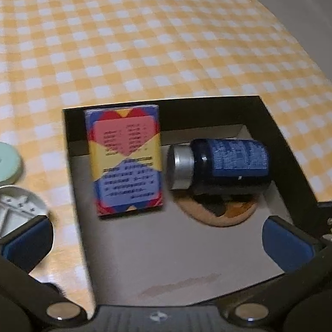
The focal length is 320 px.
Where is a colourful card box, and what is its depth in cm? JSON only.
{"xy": [125, 161], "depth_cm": 26.5}
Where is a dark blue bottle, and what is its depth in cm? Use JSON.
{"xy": [221, 165], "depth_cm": 26.5}
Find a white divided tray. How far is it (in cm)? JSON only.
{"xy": [11, 210], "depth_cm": 24.5}
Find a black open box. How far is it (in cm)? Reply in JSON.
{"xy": [273, 140], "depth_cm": 29.8}
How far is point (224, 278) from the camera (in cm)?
26.2
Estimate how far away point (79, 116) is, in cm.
26.7
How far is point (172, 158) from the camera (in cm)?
27.3
